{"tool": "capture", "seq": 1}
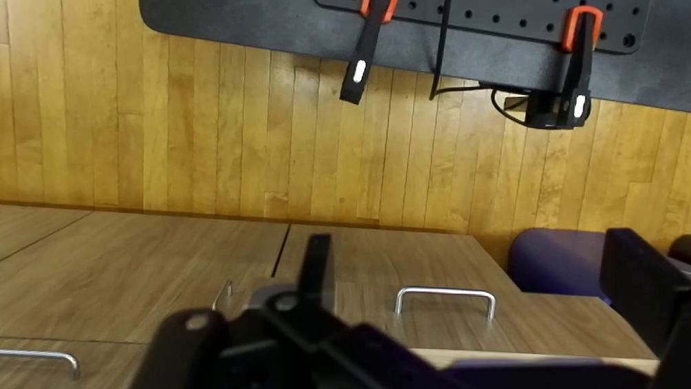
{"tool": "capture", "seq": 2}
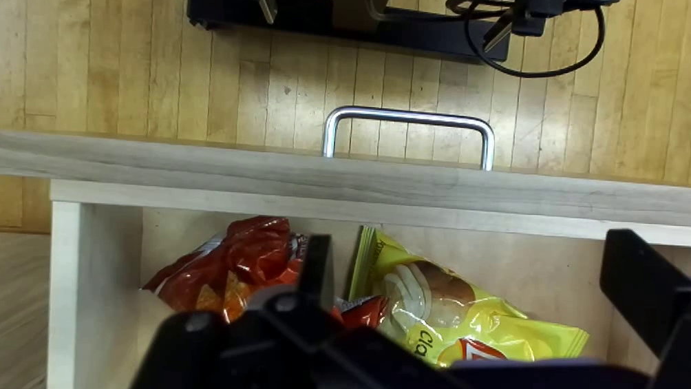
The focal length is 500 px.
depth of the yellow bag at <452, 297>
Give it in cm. 33.3
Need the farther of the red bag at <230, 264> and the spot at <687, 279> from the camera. red bag at <230, 264>
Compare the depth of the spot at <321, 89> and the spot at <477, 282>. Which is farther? spot at <321, 89>
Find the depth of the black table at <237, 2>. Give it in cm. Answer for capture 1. 47.6
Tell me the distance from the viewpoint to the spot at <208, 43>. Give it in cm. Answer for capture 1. 115.8
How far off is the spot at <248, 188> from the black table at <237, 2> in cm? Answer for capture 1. 74.8
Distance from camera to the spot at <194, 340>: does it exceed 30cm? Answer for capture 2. no
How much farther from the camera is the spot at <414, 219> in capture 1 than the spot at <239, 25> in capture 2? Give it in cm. 26.7
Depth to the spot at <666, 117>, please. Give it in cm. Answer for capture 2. 106.7
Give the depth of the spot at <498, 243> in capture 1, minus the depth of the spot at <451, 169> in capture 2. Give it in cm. 99.6
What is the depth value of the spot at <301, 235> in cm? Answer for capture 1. 107.8
